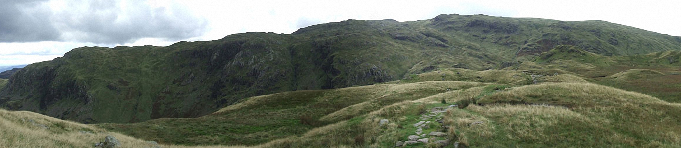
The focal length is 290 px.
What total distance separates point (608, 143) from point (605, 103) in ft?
35.3

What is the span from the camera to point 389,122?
71.8ft

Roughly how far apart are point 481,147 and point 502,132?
3.00 m

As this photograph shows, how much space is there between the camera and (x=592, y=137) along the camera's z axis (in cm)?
1320

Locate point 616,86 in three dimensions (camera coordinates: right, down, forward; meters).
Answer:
(55.75, 2.52, 59.09)

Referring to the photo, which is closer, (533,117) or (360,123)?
(533,117)

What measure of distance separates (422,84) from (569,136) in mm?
40535

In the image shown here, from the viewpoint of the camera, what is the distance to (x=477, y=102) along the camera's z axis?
25889 mm

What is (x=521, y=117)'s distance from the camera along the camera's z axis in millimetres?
17413

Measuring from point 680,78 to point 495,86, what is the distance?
5068 centimetres

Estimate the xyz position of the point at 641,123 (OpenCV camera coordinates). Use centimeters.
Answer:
(1529, 253, 1486)

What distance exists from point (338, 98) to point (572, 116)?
125ft

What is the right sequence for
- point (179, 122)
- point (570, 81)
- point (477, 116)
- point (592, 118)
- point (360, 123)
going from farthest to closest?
1. point (570, 81)
2. point (179, 122)
3. point (360, 123)
4. point (477, 116)
5. point (592, 118)

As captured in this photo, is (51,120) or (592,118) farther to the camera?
(51,120)

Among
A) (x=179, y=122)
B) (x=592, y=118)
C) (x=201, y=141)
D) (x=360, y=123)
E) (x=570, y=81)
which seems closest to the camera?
(x=592, y=118)

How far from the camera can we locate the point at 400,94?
4581 centimetres

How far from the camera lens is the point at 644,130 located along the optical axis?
1349 cm

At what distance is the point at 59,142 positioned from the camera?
13185mm

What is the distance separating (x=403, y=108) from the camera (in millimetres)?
25997

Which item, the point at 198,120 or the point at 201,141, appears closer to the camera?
the point at 201,141

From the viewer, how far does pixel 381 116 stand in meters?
25.2

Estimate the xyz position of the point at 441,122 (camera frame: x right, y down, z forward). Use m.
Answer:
(6.77, 3.30, 19.61)

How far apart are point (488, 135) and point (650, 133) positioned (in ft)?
21.4
